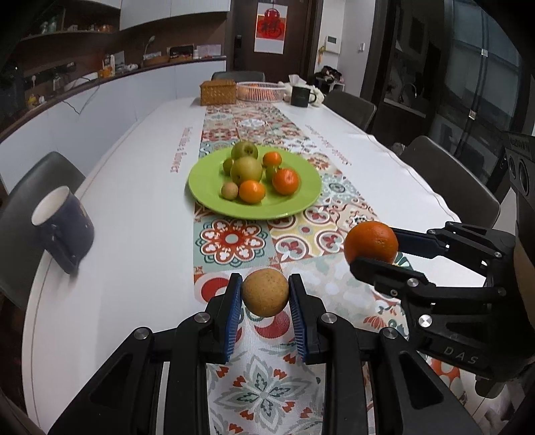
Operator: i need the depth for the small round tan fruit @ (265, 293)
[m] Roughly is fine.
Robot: I'd estimate 0.10m.
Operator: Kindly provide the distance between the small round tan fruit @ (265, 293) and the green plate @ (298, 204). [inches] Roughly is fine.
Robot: Around 8in.
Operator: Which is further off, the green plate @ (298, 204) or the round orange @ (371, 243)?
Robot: The green plate, by depth.
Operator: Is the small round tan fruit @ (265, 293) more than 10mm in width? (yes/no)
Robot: yes
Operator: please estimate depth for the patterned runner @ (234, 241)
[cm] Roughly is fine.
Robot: The camera is 25cm from the patterned runner @ (234, 241).
